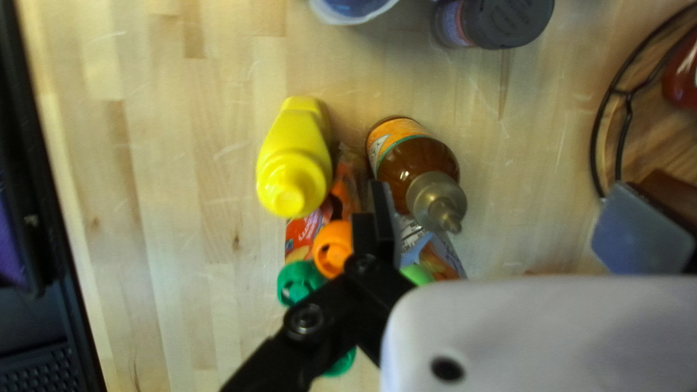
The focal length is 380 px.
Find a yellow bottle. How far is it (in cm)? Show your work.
Pixel: (294, 162)
Opposite edges: (258, 158), (329, 155)
Apparent size = √((329 - 258)² + (158 - 155)²) = 71 px
Physical size ≈ 4.4 cm
Depth = focal length × physical size / apparent size = 380 × 4.4 / 71 = 23.5 cm
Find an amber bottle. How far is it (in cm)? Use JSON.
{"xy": [412, 159], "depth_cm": 24.2}
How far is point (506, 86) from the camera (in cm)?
34.1
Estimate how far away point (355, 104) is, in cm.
34.1
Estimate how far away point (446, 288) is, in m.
0.093
